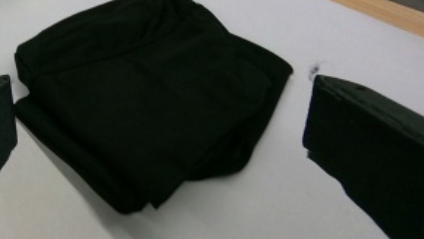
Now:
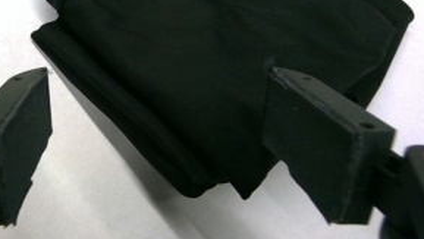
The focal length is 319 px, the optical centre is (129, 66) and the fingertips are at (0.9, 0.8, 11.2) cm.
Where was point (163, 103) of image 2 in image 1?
[106, 151]
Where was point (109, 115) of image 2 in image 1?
[70, 164]
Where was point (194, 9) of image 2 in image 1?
[130, 79]
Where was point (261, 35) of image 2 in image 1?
[178, 95]
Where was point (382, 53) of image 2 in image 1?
[259, 101]
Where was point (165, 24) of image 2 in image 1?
[108, 92]
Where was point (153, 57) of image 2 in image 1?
[99, 118]
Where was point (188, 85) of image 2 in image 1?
[123, 137]
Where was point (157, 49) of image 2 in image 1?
[102, 112]
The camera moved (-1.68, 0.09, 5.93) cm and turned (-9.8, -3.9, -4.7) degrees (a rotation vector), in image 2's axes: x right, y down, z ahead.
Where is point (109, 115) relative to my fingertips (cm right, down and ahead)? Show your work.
Match in image 1: (70, 164)
Lens distortion: small
Corrected for the turn = (70, 164) rotated by (9.8, 3.9, 4.7) degrees = (89, 102)
Disparity in x = 89 − 109 = -20 px
Pixels from centre = 89 − 129 = -40 px
Depth = (focal length × move right − pixels from centre × move ahead) / disparity = (319 × (-1.68) − (-40) × 5.93) / (-20) = (-535.92 − (-237.2)) / (-20) = -298.72 / (-20) = 14.9 cm
Right of the camera = (x − centre x) × depth / focal length = (109 − 129) × 14.9 / 319 = -0.9 cm
Down from the camera = (y − centre y) × depth / focal length = (115 − 66) × 14.9 / 319 = 2.3 cm
Offset = (right, down, depth) − fingertips = (-0.9, 2.3, 14.9) − (0.9, 0.8, 11.2) = (-1.8, 1.5, 3.7) cm
Between the fingers? no
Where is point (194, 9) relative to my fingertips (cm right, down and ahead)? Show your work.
Match in image 1: (130, 79)
Lens distortion: small
Corrected for the turn = (130, 79) rotated by (9.8, 3.9, 4.7) degrees = (153, 25)
Disparity in x = 153 − 194 = -41 px
Pixels from centre = 153 − 129 = 24 px
Depth = (focal length × move right − pixels from centre × move ahead) / disparity = (319 × (-1.68) − 24 × 5.93) / (-41) = (-535.92 − 142.32) / (-41) = -678.24 / (-41) = 16.5 cm
Right of the camera = (x − centre x) × depth / focal length = (194 − 129) × 16.5 / 319 = 3.4 cm
Down from the camera = (y − centre y) × depth / focal length = (9 − 66) × 16.5 / 319 = -2.9 cm
Offset = (right, down, depth) − fingertips = (3.4, -2.9, 16.5) − (0.9, 0.8, 11.2) = (2.5, -3.7, 5.3) cm
Between the fingers? no
